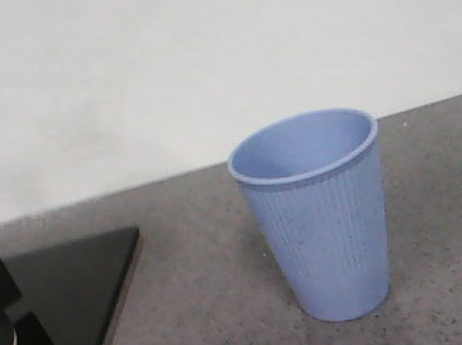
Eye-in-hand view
Tip to tip, the pale blue ribbed cup at (309, 178) measures about 12.0cm.
To grasp the pale blue ribbed cup at (309, 178), the gripper must open about 6.7cm.
The camera sees the pale blue ribbed cup at (309, 178) at a depth of 29.4cm.
